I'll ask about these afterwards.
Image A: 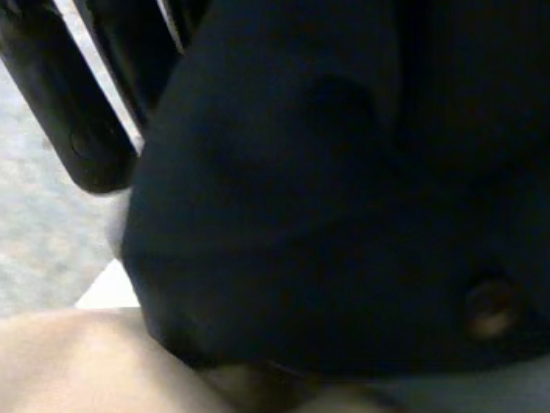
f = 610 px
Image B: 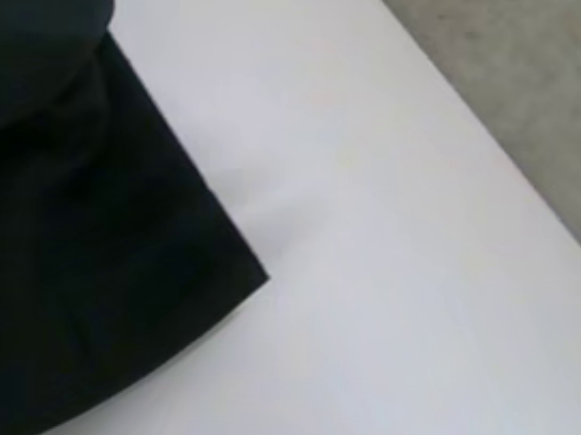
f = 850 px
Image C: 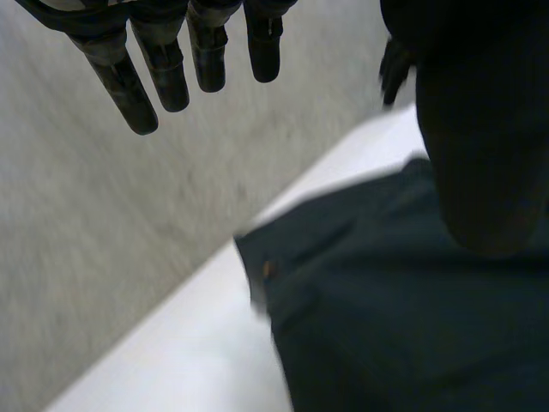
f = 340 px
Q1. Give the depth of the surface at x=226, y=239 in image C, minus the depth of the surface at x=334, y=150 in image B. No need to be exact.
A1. 13 inches

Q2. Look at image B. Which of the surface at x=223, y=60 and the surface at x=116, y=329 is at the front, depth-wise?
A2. the surface at x=116, y=329

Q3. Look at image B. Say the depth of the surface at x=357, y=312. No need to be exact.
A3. 14 inches

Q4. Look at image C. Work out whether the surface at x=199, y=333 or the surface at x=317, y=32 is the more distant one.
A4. the surface at x=317, y=32

